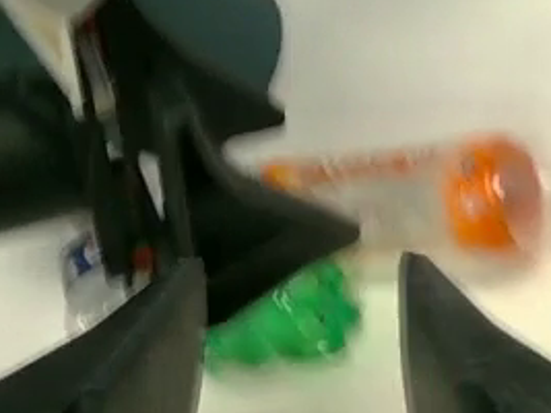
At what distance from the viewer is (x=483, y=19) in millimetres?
501

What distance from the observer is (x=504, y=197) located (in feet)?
1.287

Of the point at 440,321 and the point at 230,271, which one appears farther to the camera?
the point at 230,271

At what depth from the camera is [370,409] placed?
1.548ft

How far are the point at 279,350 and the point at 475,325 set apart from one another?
0.377m

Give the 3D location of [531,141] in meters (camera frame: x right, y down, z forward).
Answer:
(0.145, -0.037, 0.454)

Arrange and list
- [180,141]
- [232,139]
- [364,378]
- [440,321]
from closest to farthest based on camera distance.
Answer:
[440,321] < [180,141] < [232,139] < [364,378]

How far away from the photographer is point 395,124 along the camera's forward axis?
20.52 inches

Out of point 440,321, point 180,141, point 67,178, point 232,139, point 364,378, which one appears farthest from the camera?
point 364,378

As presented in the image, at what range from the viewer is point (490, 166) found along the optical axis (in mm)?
401

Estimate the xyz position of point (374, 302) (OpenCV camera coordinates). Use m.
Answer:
(0.060, 0.057, 0.491)

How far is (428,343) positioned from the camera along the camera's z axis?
0.105m

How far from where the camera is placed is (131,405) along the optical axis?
0.094m

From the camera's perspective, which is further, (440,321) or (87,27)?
(87,27)

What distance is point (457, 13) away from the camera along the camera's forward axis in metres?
0.516

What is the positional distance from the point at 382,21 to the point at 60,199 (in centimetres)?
33.0

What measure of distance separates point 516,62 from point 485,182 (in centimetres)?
11.6

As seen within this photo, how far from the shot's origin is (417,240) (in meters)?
0.431

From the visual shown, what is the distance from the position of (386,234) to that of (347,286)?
54 millimetres

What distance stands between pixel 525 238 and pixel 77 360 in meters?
0.339

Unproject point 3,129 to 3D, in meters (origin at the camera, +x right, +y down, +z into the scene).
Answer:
(-0.091, -0.026, 0.278)

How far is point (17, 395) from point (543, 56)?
431 mm

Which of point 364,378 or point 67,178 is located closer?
point 67,178
